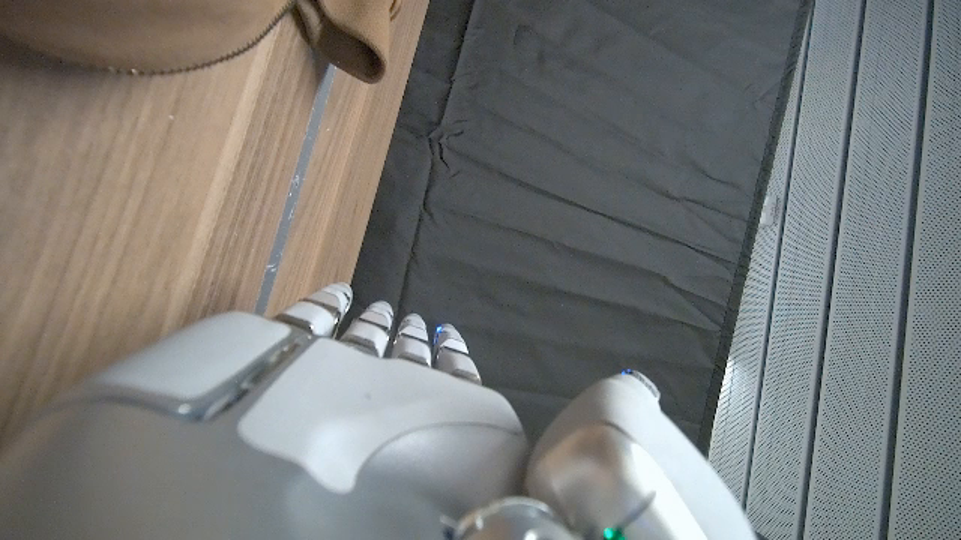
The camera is 11.6 centimeters above the table.
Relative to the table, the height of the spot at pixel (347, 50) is 2.2 centimeters.
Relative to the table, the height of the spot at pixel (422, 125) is 2.9 centimeters.
